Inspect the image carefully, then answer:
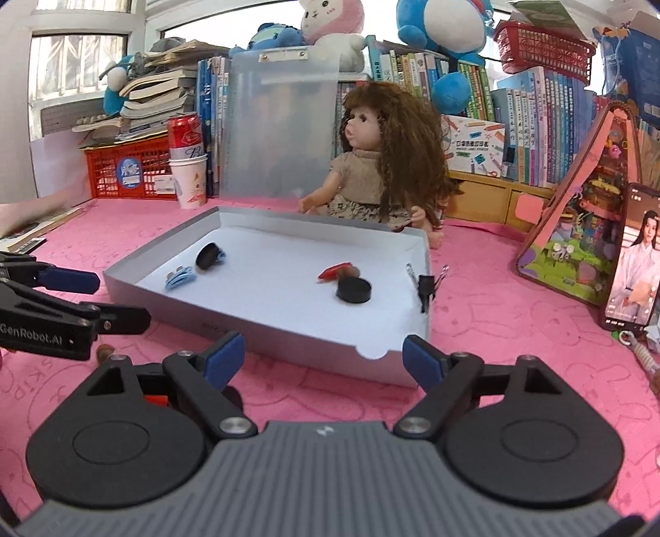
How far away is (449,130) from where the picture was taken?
0.462 metres

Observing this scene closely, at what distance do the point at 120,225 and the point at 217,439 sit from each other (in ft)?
1.842

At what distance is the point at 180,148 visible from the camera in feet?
1.611

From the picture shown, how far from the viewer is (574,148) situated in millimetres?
419

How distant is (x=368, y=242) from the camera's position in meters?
0.398

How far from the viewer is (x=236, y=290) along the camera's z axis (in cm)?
30.0

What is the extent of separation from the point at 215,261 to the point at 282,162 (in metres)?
0.291

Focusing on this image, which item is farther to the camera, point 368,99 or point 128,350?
point 368,99

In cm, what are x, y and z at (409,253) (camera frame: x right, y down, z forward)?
(10.5, -1.3, 38.0)

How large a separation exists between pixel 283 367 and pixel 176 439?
173 mm

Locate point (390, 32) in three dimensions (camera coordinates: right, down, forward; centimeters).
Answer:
(13.5, -49.0, 50.5)

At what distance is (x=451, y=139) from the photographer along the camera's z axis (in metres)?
0.467

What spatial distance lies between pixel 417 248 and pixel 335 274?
0.120 m

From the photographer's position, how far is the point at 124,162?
23.99 inches

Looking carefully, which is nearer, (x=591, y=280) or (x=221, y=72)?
(x=591, y=280)

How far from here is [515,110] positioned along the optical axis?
1.370ft

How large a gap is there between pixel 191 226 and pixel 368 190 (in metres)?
0.258

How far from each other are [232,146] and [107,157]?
0.388 metres

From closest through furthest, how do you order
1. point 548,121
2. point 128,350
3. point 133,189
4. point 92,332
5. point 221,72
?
point 92,332 < point 128,350 < point 548,121 < point 221,72 < point 133,189

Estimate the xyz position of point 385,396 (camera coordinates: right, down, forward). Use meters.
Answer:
(0.040, 0.091, 0.194)

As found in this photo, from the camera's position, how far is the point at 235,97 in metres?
0.530

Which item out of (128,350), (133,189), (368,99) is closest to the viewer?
(128,350)

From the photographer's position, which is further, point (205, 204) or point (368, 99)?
point (205, 204)
